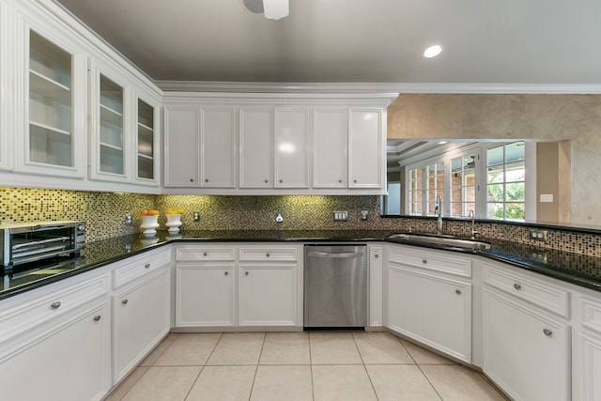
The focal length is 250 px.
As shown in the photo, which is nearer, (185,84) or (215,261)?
(215,261)

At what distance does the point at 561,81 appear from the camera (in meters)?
2.96

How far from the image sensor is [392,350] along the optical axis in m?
2.19

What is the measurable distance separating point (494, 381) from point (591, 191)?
10.4 feet

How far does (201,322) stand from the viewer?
7.93 ft

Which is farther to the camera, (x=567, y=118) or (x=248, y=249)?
(x=567, y=118)

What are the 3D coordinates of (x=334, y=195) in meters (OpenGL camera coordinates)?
(0.41, 0.06, -3.01)

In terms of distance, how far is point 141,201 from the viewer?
112 inches

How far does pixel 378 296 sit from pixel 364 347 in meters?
0.48

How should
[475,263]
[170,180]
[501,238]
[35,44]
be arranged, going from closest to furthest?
1. [35,44]
2. [475,263]
3. [501,238]
4. [170,180]

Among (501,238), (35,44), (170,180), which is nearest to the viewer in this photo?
(35,44)

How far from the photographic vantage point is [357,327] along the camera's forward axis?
251cm

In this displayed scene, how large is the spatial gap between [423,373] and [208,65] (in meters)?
3.42

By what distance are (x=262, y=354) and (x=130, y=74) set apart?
8.64 feet

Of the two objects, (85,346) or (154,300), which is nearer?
(85,346)

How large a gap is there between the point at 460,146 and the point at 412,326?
11.6 feet

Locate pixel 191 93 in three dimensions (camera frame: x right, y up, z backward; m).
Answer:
(-1.16, 1.14, -2.65)

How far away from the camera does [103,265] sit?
1.52 meters

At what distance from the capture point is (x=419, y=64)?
261cm

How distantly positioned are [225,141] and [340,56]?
1447 millimetres

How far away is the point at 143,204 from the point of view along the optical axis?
9.41 ft

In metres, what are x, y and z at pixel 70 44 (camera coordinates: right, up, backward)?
(-1.44, 0.98, -1.57)

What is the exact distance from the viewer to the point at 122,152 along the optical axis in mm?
2109
